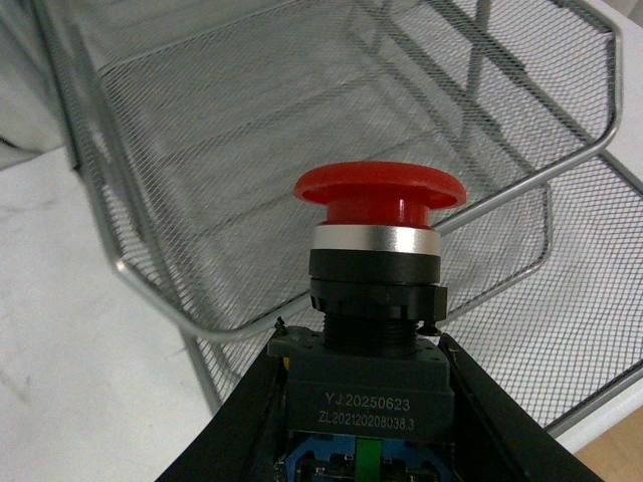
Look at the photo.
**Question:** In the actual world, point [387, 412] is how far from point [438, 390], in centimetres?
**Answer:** 1.0 cm

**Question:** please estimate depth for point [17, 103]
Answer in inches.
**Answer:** 13.2 in

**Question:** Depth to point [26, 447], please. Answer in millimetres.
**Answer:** 282 mm

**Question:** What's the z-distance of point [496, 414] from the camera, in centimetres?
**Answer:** 7.0 cm

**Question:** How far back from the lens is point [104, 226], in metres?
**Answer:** 0.167 m

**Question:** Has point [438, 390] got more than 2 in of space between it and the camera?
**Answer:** Yes

